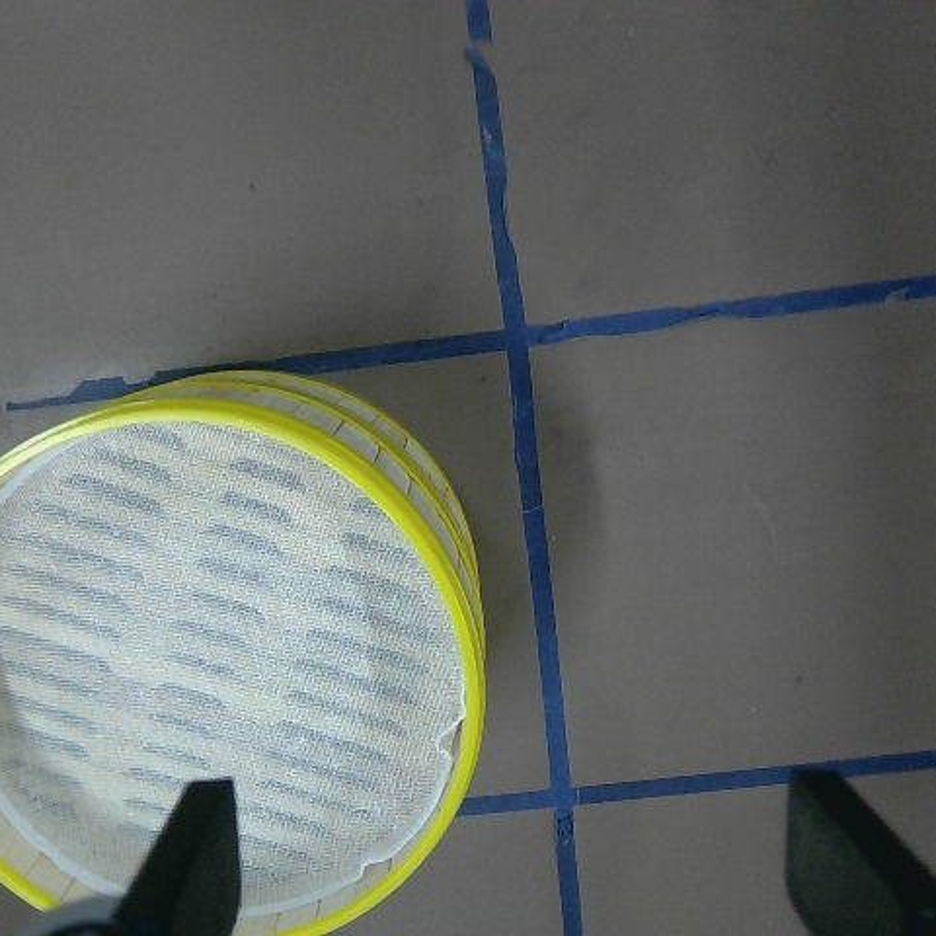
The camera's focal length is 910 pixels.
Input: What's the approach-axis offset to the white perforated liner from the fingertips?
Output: 20.6 centimeters
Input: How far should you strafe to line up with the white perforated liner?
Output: Left: 11.7 centimeters
